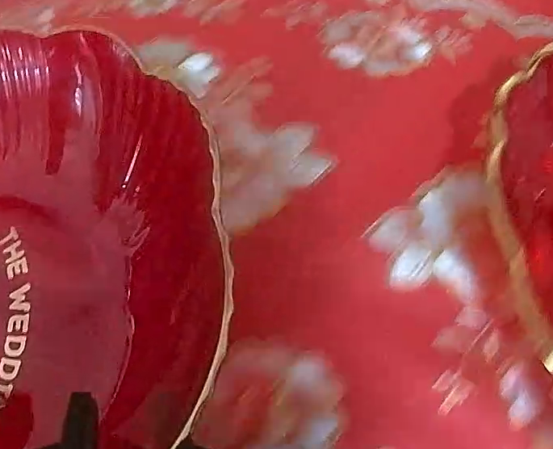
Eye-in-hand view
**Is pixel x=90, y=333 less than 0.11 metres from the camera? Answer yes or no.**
no

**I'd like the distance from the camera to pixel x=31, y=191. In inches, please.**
6.4 inches

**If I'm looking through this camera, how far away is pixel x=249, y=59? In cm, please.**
22.9 centimetres

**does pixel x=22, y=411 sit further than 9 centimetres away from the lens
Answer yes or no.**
yes

